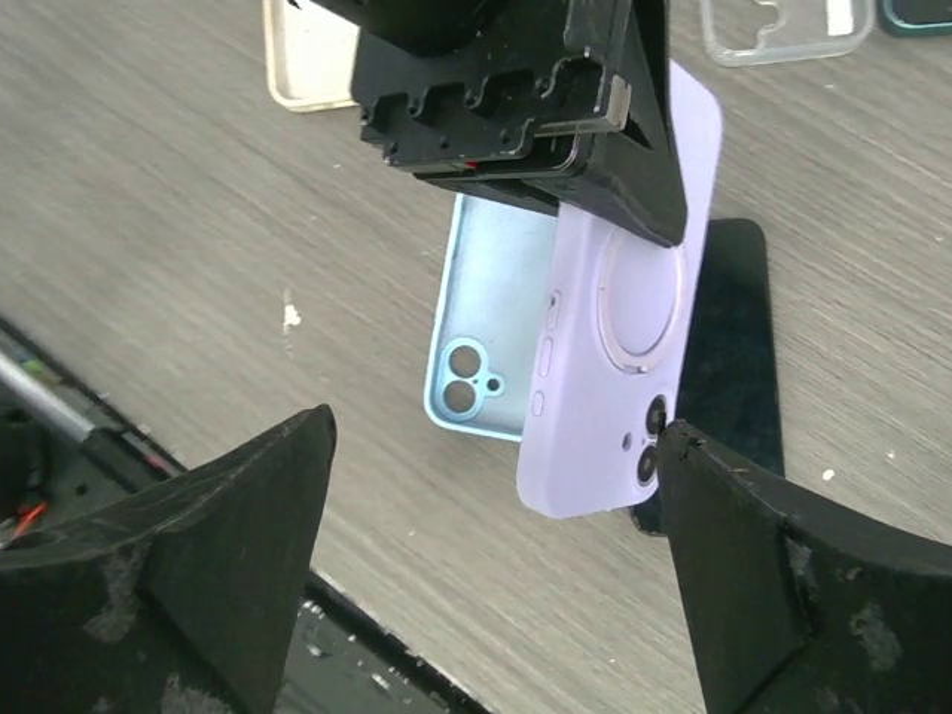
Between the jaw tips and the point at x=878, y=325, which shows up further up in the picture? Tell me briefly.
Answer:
In the picture, the point at x=878, y=325 appears further up.
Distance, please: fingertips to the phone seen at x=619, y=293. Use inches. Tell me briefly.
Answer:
I'd put it at 2.9 inches.
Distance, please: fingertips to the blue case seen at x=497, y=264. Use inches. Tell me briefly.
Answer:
I'd put it at 7.2 inches.
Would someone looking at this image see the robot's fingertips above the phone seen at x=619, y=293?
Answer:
No.
